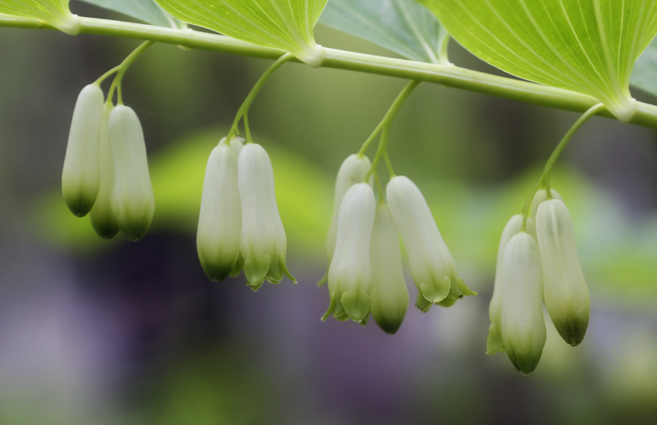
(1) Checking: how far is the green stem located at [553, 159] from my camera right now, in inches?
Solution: 2.8 inches from the camera.
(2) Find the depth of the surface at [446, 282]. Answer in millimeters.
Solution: The depth is 74 millimeters.
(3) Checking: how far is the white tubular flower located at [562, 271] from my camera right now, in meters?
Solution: 0.071 meters or so.
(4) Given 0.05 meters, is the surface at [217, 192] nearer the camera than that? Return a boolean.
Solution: false
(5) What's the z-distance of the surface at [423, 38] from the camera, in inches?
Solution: I'd estimate 3.7 inches.
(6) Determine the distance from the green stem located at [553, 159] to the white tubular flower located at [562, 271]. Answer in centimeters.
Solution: It comes to 1.4 centimeters.
